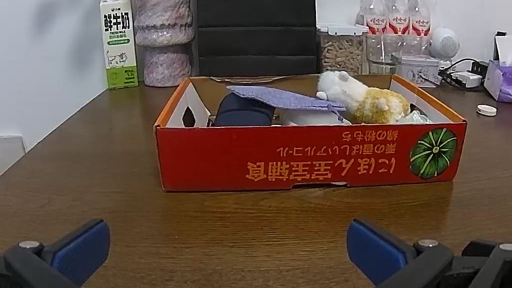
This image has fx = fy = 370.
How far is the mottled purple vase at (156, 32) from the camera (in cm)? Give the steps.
Real size: about 13.1 cm
Edges: (135, 33), (194, 31)
Apparent size = sqrt((194 - 135)^2 + (33 - 31)^2) = 59 px
Depth = focal length * real size / apparent size = 370 * 13.1 / 59 = 82.2 cm
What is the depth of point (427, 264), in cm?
7.8
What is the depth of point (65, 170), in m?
0.44
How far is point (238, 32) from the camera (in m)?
0.78
